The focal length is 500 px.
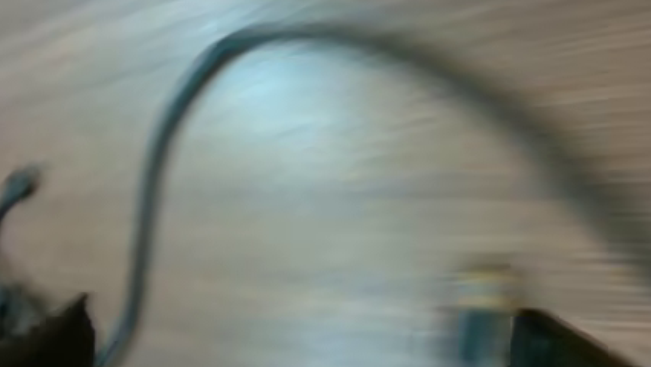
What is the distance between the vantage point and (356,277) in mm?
193

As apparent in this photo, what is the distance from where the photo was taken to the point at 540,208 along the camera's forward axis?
15.4cm

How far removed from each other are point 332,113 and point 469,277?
7.4 centimetres

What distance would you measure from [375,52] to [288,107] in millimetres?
42

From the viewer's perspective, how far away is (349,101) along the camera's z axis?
6.93 inches

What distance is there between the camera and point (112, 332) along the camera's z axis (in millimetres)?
284

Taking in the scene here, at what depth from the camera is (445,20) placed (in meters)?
0.153

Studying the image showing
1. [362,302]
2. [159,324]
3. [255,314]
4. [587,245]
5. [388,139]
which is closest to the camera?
[587,245]

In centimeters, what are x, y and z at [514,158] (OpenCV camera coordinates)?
(5.8, -0.8, 15.4)

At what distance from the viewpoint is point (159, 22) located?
0.210 meters

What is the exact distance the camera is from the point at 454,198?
0.546 feet

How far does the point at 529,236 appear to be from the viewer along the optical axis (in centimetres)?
15.8

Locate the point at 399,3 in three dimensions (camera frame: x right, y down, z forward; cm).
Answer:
(2.4, -5.9, 15.9)

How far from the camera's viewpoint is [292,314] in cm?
21.4

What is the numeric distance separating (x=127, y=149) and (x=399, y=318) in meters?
0.151

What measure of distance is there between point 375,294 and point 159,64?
13.5 cm

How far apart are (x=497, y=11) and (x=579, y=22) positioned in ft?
0.074

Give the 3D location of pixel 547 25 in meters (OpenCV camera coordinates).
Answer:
(0.063, -0.045, 0.140)

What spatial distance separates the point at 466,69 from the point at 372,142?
0.041 metres

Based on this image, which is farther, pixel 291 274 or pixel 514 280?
pixel 291 274

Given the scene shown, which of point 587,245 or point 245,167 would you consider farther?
point 245,167

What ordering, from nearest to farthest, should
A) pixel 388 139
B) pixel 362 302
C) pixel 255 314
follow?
pixel 388 139
pixel 362 302
pixel 255 314

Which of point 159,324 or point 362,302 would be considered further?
point 159,324
